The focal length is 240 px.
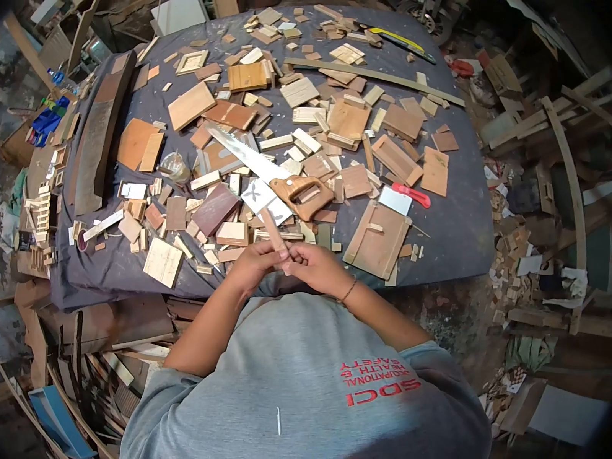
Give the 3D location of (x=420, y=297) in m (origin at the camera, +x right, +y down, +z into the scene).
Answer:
(0.738, 0.431, 1.338)

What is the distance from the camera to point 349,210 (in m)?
0.621

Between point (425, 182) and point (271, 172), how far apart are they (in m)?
0.439

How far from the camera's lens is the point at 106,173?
60.5cm

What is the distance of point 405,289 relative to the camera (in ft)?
4.326

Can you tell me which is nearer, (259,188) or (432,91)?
(259,188)

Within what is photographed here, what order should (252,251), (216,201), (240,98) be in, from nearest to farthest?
1. (252,251)
2. (216,201)
3. (240,98)

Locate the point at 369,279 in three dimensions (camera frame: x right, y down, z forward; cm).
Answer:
(17.4, 13.5, 61.2)

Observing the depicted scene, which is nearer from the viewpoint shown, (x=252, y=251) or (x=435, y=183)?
(x=252, y=251)

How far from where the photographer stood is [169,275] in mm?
568

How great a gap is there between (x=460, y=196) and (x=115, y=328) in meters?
1.697

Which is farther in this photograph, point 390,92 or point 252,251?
point 390,92

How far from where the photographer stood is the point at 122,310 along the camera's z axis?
98.0cm

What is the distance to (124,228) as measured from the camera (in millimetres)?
580

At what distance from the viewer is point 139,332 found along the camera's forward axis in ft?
3.127

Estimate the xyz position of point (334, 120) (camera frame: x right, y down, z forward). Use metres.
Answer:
(0.086, -0.317, 0.631)

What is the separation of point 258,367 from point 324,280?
0.184 m

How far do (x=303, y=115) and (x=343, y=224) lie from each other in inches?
13.07

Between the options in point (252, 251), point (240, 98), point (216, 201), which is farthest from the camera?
point (240, 98)

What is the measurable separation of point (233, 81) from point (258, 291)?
2.082ft

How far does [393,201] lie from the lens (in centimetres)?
61.1

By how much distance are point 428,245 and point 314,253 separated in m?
0.405

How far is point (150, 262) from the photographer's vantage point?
576 millimetres
